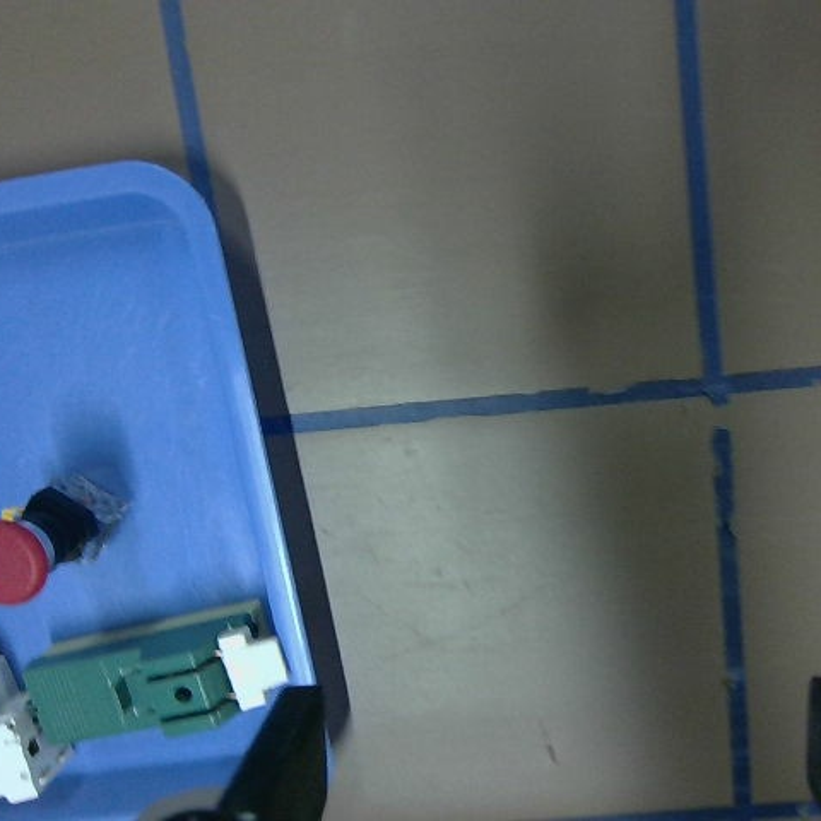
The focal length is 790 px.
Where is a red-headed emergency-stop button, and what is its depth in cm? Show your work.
Pixel: (5, 560)
Opposite edges: (5, 520), (5, 602)
Size in pixels = 602 - 520 = 82 px
Actual size: about 3.7 cm
Distance from the camera = focal length * actual size / size in pixels = 790 * 3.7 / 82 = 35.6 cm
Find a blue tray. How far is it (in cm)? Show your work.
Pixel: (96, 366)
Opposite edges: (130, 163), (130, 623)
Size in pixels = 623 - 163 = 460 px
Actual size: about 23.8 cm
Distance from the camera = focal length * actual size / size in pixels = 790 * 23.8 / 460 = 40.9 cm
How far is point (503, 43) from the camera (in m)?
0.370
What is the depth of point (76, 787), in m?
0.435
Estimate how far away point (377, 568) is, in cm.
42.1
